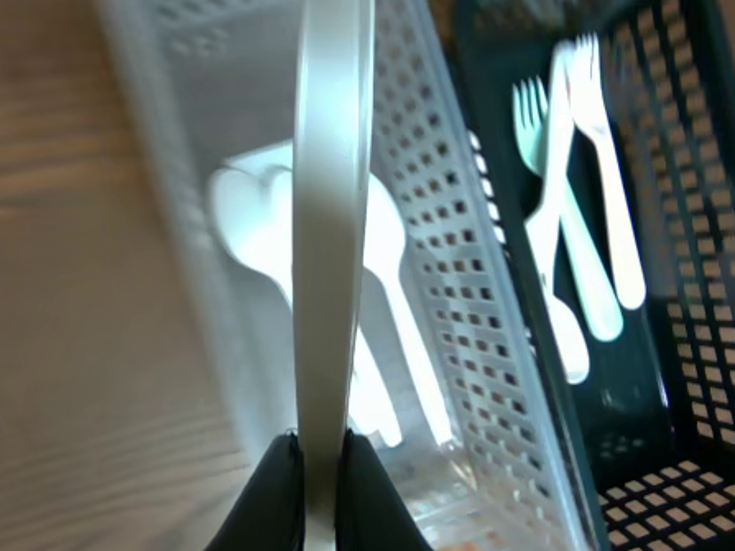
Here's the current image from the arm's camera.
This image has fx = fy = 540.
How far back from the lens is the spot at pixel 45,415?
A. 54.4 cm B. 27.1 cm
B.
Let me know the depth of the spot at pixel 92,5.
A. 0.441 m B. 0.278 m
B.
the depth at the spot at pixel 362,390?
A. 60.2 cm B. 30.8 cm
B.
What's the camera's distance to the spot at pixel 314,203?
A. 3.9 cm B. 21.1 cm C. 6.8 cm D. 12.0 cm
C.
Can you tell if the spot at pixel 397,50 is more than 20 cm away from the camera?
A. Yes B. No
A.
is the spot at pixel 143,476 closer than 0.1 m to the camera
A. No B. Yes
A.
